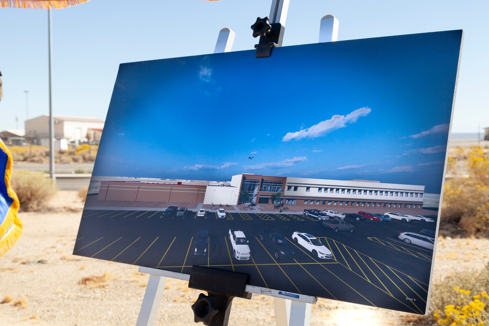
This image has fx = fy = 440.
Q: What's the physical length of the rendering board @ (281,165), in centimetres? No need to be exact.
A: I'd put the rendering board @ (281,165) at 81 cm.
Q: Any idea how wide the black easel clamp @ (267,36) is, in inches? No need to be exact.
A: 3 in or so.
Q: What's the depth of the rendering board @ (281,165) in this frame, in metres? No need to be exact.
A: About 1.00 m.
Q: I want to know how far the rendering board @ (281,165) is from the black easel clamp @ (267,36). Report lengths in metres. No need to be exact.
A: ~0.34 m
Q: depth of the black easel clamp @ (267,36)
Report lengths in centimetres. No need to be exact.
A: Somewhere near 109 cm.
